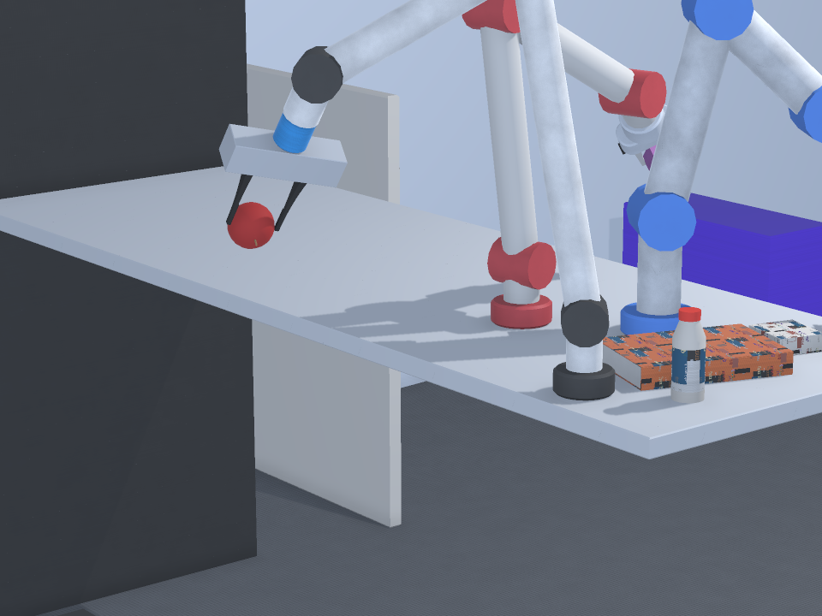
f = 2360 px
| the bottle seen at (688, 358) camera distance | 3.16 m. |
| the point at (283, 97) range from camera | 5.25 m. |
| foreground pick, the point at (170, 202) vs the box seen at (791, 335) | The box seen at (791, 335). |
| the point at (528, 323) camera depth | 3.54 m. |
| farther from camera (the book seen at (722, 357) vs the point at (768, 294)) | The point at (768, 294). |
| the point at (809, 108) depth (from camera) | 3.42 m. |
| the point at (533, 287) distance from lens | 3.54 m. |
| the point at (551, 273) depth value | 3.57 m. |
